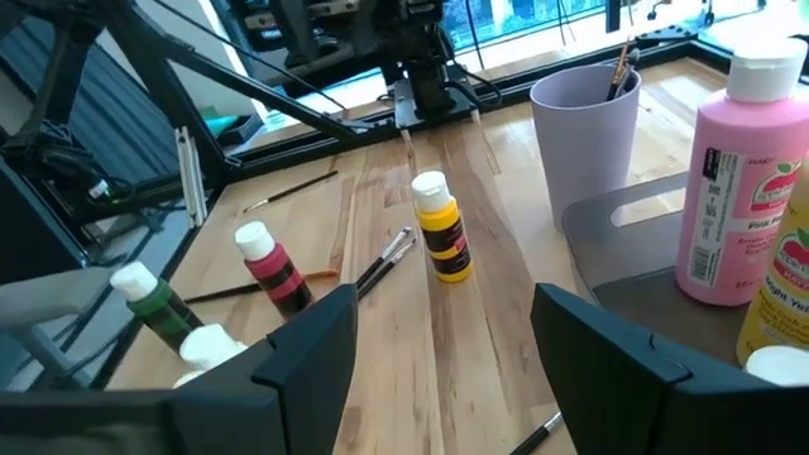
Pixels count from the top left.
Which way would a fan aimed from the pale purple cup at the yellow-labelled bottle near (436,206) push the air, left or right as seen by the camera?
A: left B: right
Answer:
A
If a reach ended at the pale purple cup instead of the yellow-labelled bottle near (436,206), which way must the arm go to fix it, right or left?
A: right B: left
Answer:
B
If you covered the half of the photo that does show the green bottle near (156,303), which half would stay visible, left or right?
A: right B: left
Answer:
A
